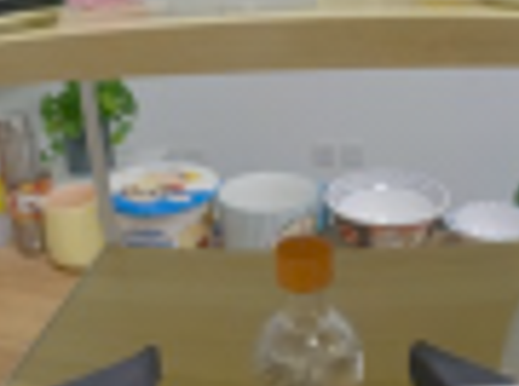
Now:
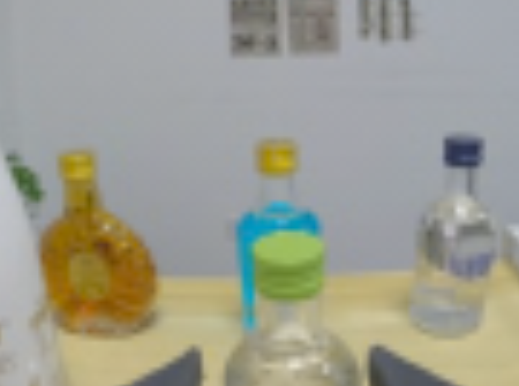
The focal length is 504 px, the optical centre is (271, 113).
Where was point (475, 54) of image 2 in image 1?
out of view
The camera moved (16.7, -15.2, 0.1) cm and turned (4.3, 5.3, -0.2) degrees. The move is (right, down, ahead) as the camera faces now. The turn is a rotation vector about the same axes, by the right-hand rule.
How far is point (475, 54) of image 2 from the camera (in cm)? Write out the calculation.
Same point in image 1: out of view, so can't triangulate
Estimated depth ≈ 190.1 cm
